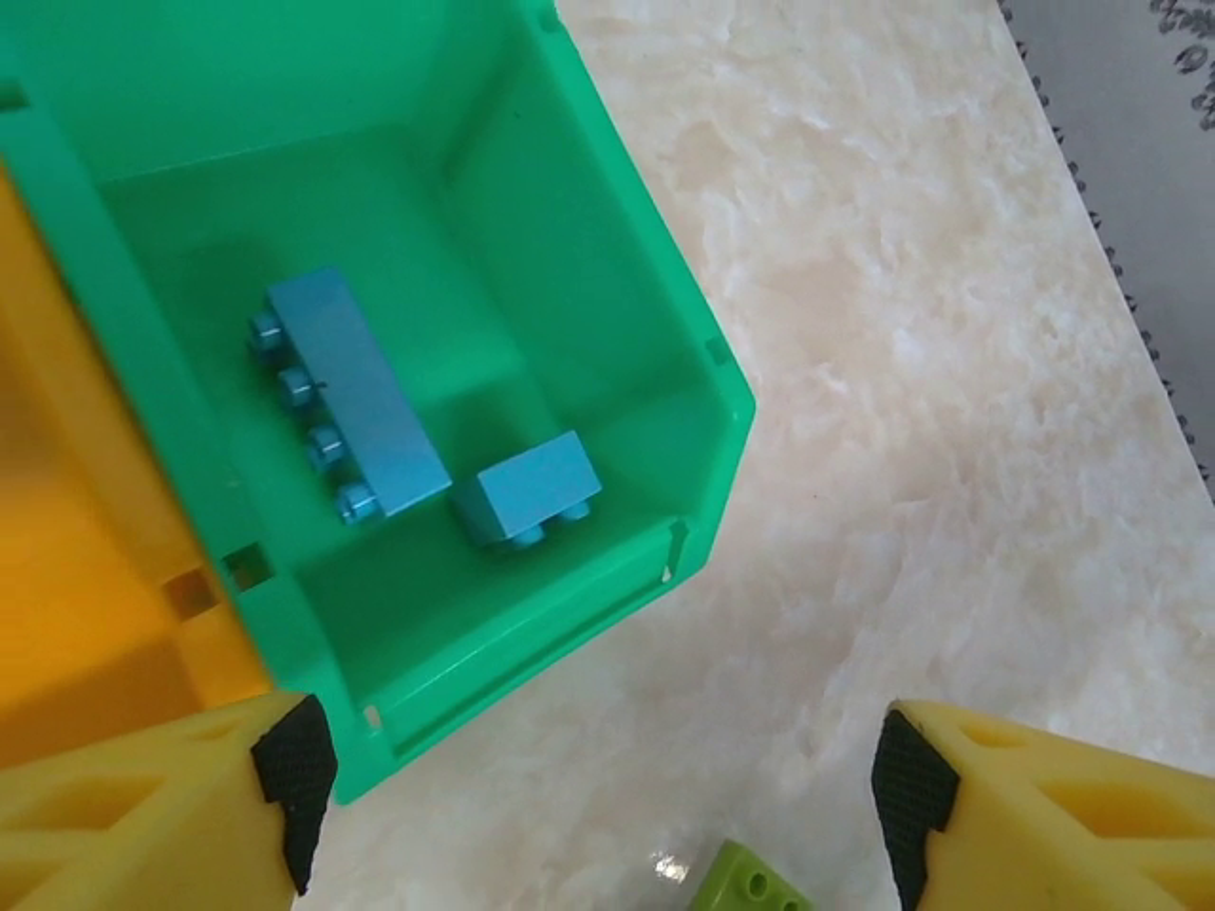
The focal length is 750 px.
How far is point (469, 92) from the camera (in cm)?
20.8
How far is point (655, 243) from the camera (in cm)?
18.1
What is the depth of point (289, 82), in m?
0.194
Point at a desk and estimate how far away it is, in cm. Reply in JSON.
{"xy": [893, 380], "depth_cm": 32.2}
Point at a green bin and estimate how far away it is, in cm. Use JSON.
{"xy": [572, 228], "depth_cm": 19.7}
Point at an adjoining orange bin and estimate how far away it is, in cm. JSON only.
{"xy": [76, 572], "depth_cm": 17.9}
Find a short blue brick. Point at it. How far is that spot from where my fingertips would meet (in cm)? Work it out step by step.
Where the fingertips would meet: pixel (601, 734), depth ~ 9.4 cm
Short blue brick: pixel (534, 490), depth ~ 20.2 cm
Forward = object depth - fingertip depth = 20.2 - 9.4 = 10.8 cm
Right of the fingertips ~ -1.7 cm
Down from the fingertips ~ -2.6 cm
Total distance = sqrt(forward**2 + right**2 + down**2) = sqrt(10.8**2 + (-1.7)**2 + (-2.6)**2) = 11.2 cm
